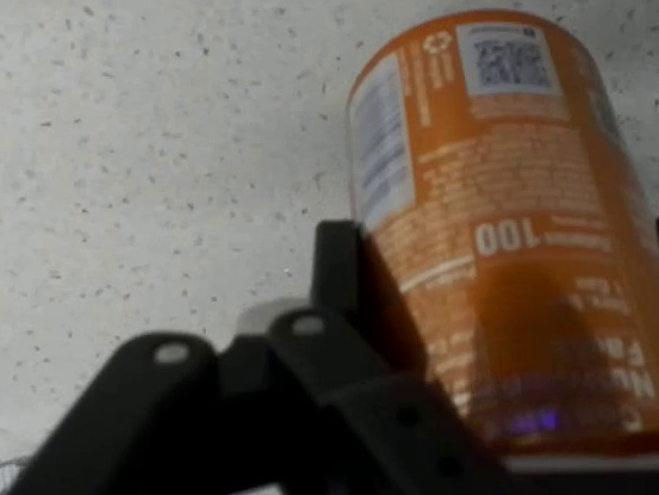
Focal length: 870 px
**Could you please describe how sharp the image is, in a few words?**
Somewhat blurry and soft.

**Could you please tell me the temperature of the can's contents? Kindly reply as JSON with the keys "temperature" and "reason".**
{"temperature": null, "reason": "The temperature can't be told from a photo."}

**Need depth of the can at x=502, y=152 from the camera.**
about 0.139 m

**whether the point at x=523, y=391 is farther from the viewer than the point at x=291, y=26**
no

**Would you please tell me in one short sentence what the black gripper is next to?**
The black gripper is next to an orange can.

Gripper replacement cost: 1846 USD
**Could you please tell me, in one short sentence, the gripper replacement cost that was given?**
The gripper replacement cost is 1846 USD.

